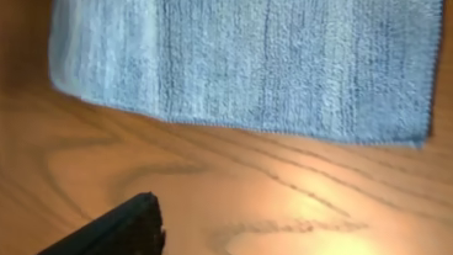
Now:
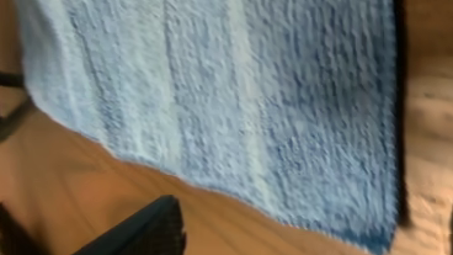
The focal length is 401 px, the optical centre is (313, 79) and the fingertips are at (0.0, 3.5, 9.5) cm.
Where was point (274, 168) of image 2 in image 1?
[350, 103]
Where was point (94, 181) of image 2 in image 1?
[99, 155]
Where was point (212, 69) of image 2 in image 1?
[301, 47]
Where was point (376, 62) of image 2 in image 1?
[429, 41]
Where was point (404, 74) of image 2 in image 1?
[443, 47]
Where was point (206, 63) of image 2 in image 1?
[296, 42]
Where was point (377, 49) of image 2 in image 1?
[431, 34]
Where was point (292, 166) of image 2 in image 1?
[363, 102]
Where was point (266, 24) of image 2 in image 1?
[368, 16]
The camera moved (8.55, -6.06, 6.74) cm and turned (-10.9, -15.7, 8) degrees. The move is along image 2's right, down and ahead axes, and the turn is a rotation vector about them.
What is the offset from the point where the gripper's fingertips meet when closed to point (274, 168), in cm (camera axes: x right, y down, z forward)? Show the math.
Match in image 1: (350, 103)
Lens distortion: small
Without the rotation = (350, 103) rotated by (10.9, 15.7, -8) degrees = (465, 11)
Shift in x = 465 - 274 = 191 px
Pixels from centre = 465 - 313 = 152 px
Depth = (focal length × move right - pixels from centre × move ahead) / shift = (401 × 8.55 - 152 × 6.74) / 191 = (3428.55 - 1024.48) / 191 = 2404.07 / 191 = 12.6 cm
Right of the camera = (x - centre x) × depth / focal length = (274 - 313) × 12.6 / 401 = -1.2 cm
Down from the camera = (y - centre y) × depth / focal length = (168 - 79) × 12.6 / 401 = 2.8 cm
Offset = (right, down, depth) - fingertips = (-1.2, 2.8, 12.6) - (0.0, 3.5, 9.5) = (-1.2, -0.7, 3.1) cm
Is that point where the fingertips would close? no
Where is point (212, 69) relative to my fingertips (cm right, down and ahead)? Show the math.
Match in image 1: (301, 47)
Lens distortion: small
Without the rotation = (301, 47) rotated by (10.9, 15.7, -8) degrees = (404, -40)
Shift in x = 404 - 212 = 192 px
Pixels from centre = 404 - 313 = 91 px
Depth = (focal length × move right - pixels from centre × move ahead) / shift = (401 × 8.55 - 91 × 6.74) / 192 = (3428.55 - 613.34) / 192 = 2815.21 / 192 = 14.7 cm
Right of the camera = (x - centre x) × depth / focal length = (212 - 313) × 14.7 / 401 = -3.7 cm
Down from the camera = (y - centre y) × depth / focal length = (69 - 79) × 14.7 / 401 = -0.4 cm
Offset = (right, down, depth) - fingertips = (-3.7, -0.4, 14.7) - (0.0, 3.5, 9.5) = (-3.7, -3.9, 5.2) cm
Is that point where the fingertips would close? no
